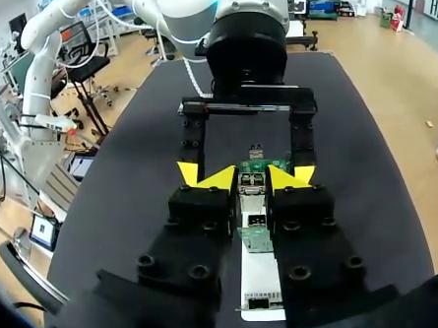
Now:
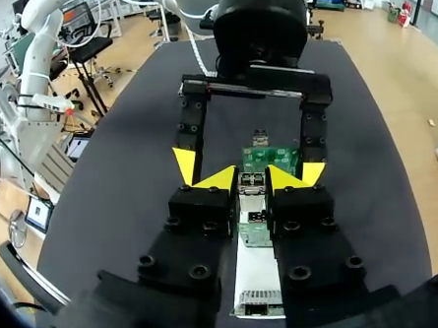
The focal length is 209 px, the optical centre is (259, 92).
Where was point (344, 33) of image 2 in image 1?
[337, 42]
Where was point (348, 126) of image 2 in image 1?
[343, 134]
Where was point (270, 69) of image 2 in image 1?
[259, 87]
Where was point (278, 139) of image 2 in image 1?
[272, 152]
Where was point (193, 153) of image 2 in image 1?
[196, 165]
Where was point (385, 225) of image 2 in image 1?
[383, 225]
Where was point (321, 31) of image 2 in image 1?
[315, 41]
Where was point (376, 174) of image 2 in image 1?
[371, 178]
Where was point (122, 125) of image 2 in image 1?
[126, 144]
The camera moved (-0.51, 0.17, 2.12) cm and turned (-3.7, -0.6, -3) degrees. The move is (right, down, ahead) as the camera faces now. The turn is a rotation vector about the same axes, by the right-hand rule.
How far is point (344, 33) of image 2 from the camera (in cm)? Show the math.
Same point in image 1: (337, 42)
Lens distortion: too large to triangulate
Depth ≈ 254.3 cm
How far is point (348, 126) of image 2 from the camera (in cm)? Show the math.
Same point in image 1: (343, 134)
Lens distortion: too large to triangulate
Depth ≈ 40.0 cm
